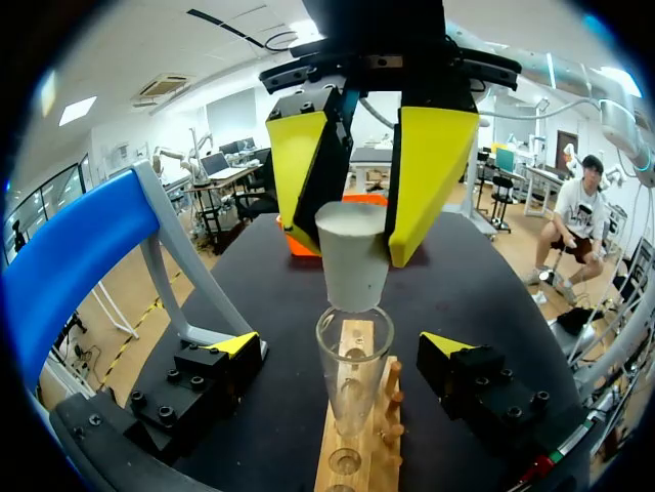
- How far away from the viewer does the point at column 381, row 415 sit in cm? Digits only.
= 17.8
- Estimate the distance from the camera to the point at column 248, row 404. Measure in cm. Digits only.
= 20.2
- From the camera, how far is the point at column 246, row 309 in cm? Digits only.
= 34.2
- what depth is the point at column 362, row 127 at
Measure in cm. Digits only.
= 432.2
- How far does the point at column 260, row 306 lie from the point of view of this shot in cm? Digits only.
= 34.5
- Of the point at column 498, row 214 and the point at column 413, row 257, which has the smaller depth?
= point at column 413, row 257
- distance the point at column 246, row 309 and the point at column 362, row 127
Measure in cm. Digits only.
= 505.5
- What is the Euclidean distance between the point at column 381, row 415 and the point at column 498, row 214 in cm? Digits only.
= 306.5
